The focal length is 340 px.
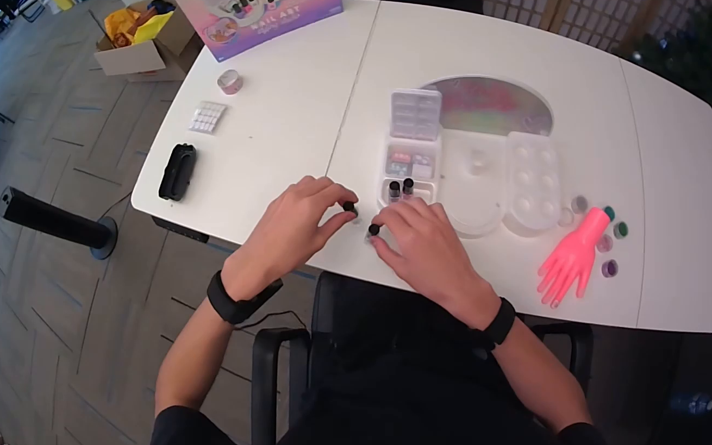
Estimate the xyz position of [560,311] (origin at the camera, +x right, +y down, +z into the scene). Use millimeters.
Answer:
(321, 143, 438)

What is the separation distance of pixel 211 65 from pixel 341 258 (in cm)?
53.0

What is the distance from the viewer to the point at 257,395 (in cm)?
49.4

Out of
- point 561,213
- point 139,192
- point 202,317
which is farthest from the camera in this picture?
point 139,192

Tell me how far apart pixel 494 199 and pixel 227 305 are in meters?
0.40

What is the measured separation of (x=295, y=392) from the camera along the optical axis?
671 millimetres

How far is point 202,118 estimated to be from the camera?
603 mm

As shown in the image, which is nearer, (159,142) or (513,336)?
(513,336)

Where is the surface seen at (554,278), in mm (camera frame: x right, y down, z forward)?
(314, 92, 455)

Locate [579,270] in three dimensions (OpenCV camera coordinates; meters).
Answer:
(0.361, 0.083, 0.447)

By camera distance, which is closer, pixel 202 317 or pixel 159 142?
pixel 202 317

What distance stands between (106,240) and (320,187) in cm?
169.1

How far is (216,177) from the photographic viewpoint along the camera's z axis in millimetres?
584

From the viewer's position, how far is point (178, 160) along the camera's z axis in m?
0.58

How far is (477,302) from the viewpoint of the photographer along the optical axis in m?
0.35

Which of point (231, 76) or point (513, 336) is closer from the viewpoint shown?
point (513, 336)

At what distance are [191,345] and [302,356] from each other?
1.305 ft

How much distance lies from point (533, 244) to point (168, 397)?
0.56 metres

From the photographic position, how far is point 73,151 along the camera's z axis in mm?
1720

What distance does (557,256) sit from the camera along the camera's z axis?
0.46 metres

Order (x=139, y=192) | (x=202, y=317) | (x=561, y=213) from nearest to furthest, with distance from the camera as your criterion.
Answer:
1. (x=202, y=317)
2. (x=561, y=213)
3. (x=139, y=192)

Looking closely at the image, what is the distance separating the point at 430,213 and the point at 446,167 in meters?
0.13

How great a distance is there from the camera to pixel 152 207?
57.5 centimetres
